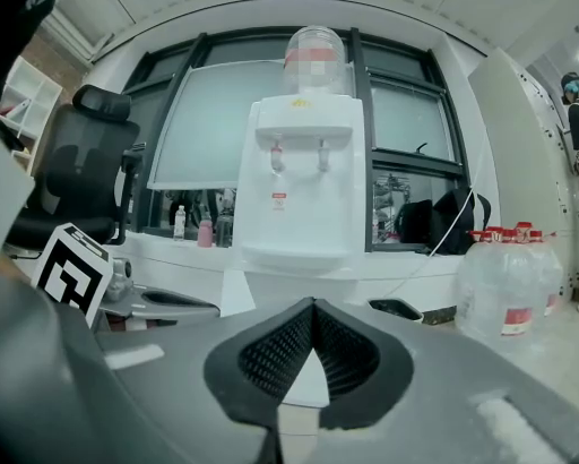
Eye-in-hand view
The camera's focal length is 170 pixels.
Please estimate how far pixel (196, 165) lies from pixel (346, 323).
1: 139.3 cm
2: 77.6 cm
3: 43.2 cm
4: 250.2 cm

1

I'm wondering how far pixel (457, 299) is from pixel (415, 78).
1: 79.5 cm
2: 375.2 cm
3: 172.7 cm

3

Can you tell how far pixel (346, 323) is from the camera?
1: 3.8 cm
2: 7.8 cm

2

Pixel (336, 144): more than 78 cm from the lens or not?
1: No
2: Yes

1

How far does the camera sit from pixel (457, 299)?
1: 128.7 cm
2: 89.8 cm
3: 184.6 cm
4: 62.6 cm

4

